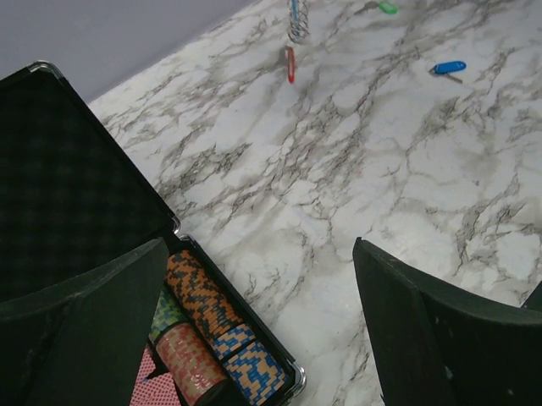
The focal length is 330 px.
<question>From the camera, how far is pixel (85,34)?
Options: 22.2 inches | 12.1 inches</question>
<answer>22.2 inches</answer>
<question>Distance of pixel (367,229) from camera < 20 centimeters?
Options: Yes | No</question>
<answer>No</answer>
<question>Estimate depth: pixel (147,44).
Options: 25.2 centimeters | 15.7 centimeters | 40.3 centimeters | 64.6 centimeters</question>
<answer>64.6 centimeters</answer>
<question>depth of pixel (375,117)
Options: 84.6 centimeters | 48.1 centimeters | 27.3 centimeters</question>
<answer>48.1 centimeters</answer>
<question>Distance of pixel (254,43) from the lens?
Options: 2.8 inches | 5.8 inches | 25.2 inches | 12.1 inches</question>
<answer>25.2 inches</answer>
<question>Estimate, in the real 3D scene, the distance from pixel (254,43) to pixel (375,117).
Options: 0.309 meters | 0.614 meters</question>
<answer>0.309 meters</answer>
